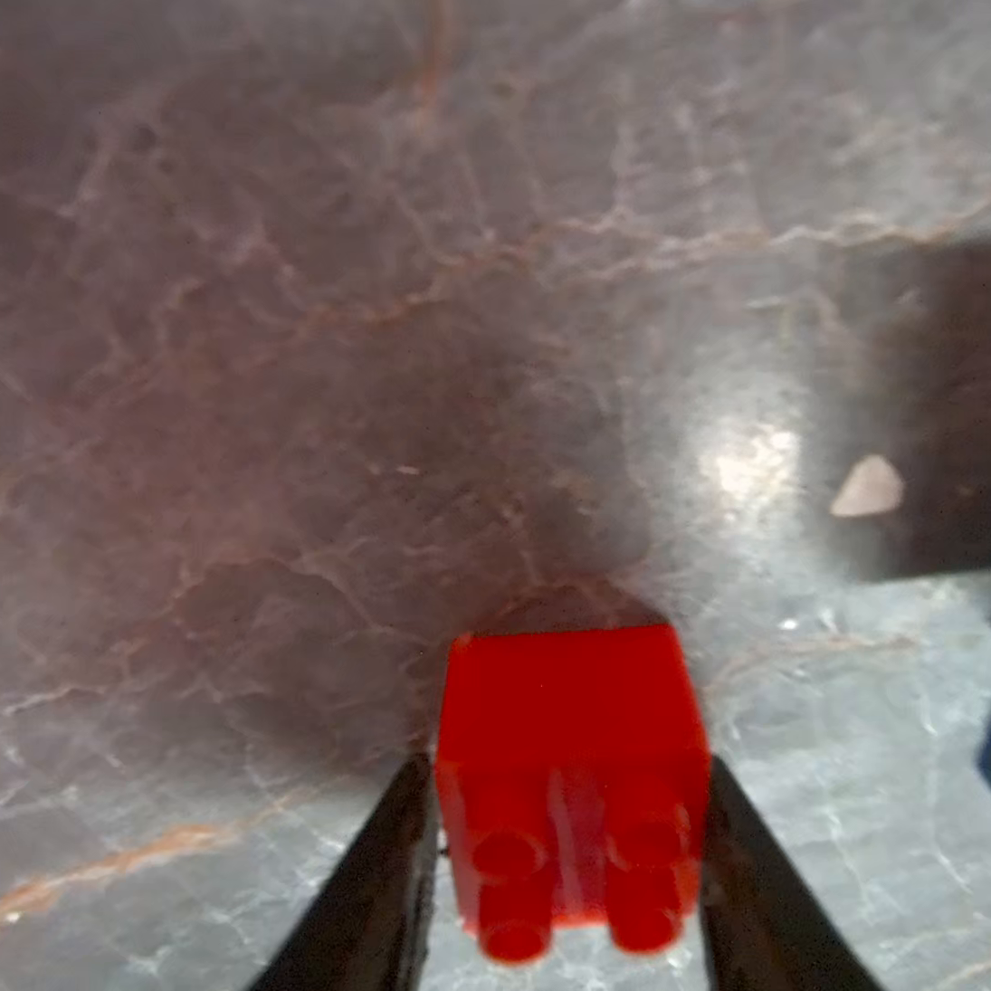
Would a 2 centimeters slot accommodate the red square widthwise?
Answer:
No
